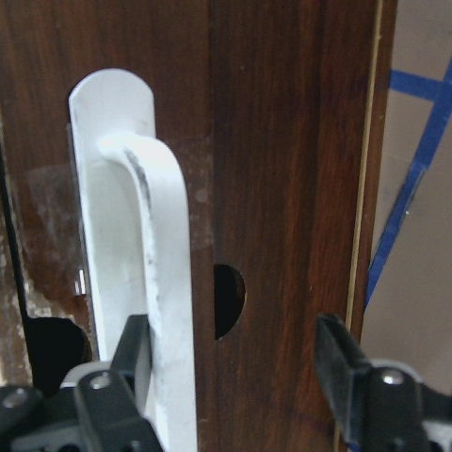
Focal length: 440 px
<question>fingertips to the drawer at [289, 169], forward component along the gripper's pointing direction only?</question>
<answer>The gripper's remaining advance to be level with the drawer at [289, 169] is 5.9 cm.</answer>
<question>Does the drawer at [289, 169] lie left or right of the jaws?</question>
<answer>With the gripper as reference, the drawer at [289, 169] sits to the right.</answer>
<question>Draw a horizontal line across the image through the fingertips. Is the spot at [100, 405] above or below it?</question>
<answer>The spot at [100, 405] appears below the fingertips in the image.</answer>
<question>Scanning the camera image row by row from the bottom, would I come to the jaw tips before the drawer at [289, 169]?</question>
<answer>Yes.</answer>
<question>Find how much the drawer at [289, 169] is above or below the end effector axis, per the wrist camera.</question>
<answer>Looking through the wrist camera, the vertical separation between the gripper's forward line and the drawer at [289, 169] is 5.3 cm up.</answer>
